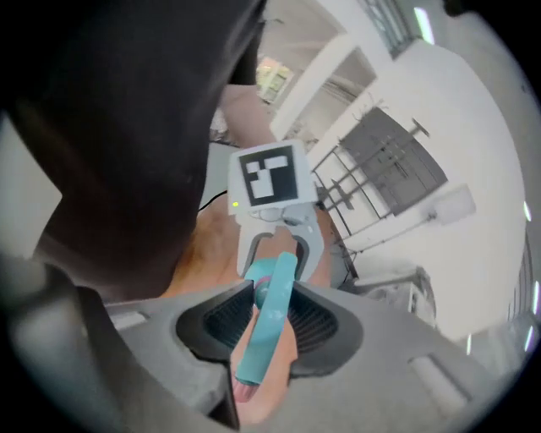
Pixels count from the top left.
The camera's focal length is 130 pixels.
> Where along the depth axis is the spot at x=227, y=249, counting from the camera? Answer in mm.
385 mm.
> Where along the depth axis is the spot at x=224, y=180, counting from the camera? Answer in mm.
1461 mm.
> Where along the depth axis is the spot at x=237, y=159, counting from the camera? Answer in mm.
107 mm.
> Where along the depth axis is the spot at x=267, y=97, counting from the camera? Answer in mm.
3418 mm.
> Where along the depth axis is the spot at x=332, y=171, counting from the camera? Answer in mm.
1739 mm.
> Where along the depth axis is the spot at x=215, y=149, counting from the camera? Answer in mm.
1672 mm.
